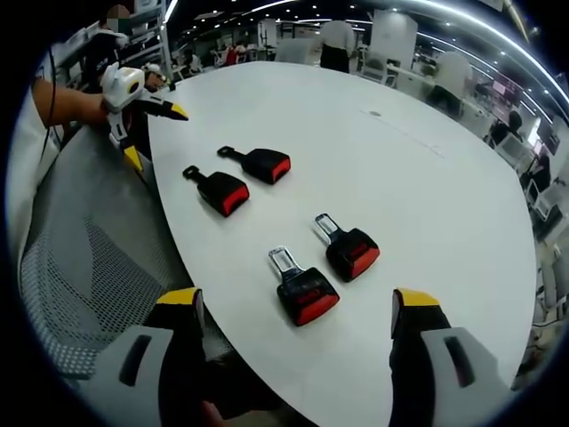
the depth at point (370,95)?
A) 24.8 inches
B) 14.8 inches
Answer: A
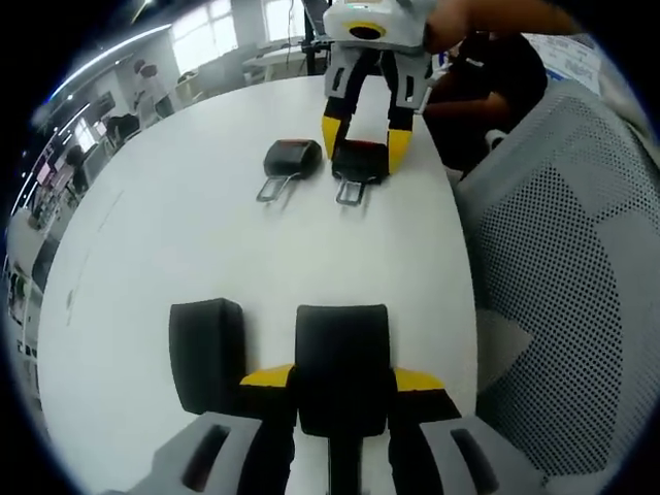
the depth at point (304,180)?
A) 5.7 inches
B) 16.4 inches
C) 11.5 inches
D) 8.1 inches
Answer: D
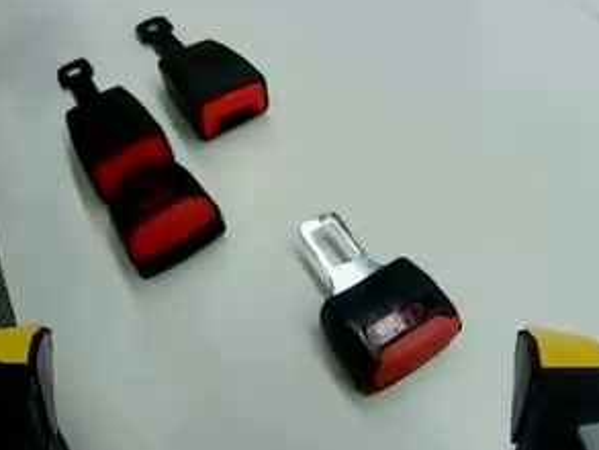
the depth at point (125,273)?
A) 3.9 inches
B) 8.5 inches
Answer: B
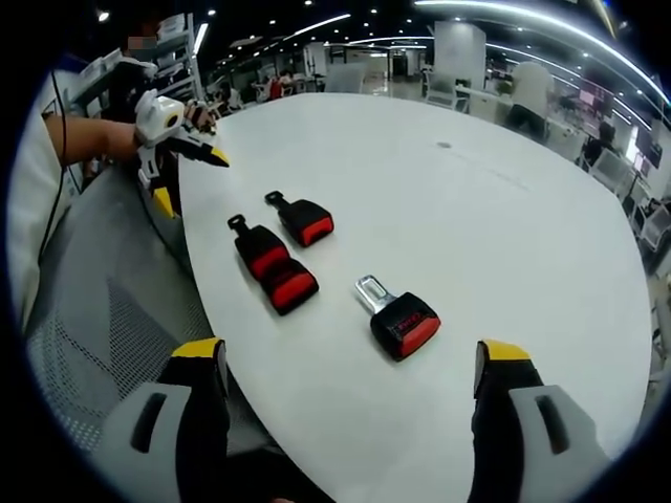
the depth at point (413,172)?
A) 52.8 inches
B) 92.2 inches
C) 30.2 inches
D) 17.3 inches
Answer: D
